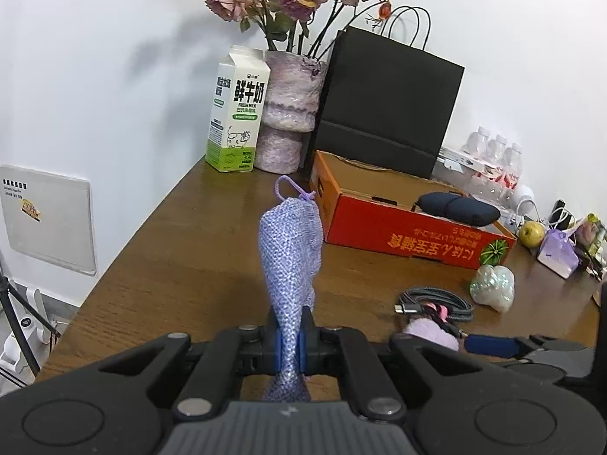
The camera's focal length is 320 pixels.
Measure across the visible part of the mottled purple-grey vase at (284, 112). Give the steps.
True size: about 10.1 cm
Edges: (263, 108), (315, 119)
Size in the image = sqrt((315 - 263)^2 + (119 - 108)^2) = 53 px
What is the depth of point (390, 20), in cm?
58.0
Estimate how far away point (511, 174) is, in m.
0.683
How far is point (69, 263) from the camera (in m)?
0.880
